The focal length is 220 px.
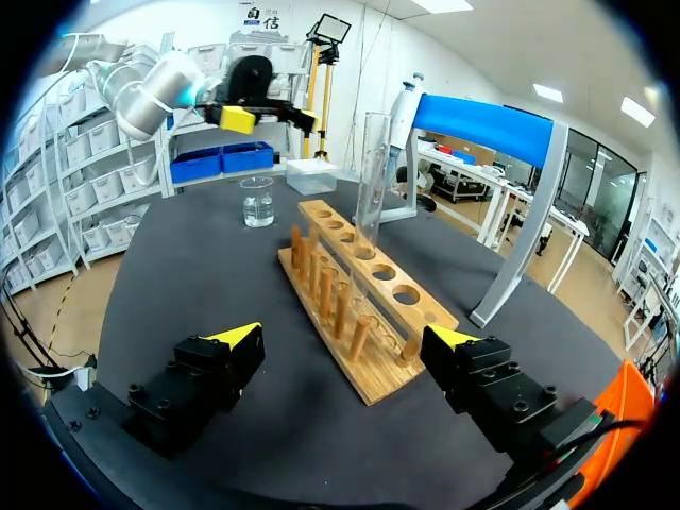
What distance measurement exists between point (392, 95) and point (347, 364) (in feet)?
10.290

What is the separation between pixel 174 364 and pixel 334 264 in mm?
258

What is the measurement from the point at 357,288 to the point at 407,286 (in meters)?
0.054

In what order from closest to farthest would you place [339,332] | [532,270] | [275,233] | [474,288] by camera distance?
1. [339,332]
2. [474,288]
3. [275,233]
4. [532,270]

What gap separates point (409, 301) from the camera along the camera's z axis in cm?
27.6

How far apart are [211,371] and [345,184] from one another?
64.5 cm

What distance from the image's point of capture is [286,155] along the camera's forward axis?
2.003m

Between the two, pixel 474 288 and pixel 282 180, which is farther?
pixel 282 180

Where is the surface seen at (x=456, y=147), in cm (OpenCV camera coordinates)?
(159.4, -143.6, 268.8)

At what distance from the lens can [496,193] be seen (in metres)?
1.423

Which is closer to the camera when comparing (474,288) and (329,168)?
(474,288)

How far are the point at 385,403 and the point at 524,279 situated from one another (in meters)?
0.359

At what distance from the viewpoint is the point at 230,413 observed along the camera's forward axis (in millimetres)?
135

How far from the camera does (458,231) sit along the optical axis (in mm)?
466

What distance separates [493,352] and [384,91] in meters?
3.073

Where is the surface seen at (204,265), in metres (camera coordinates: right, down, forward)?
(-0.214, 0.027, 0.294)

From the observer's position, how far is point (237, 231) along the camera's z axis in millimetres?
383

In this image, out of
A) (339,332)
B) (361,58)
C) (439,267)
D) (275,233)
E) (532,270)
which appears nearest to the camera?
(339,332)

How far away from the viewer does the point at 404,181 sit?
1810mm

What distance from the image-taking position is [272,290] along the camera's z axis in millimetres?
271

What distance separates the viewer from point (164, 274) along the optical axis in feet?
0.855

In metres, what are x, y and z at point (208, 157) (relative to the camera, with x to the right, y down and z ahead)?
(-0.993, -0.657, 1.326)

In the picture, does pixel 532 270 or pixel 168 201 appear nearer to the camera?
pixel 168 201
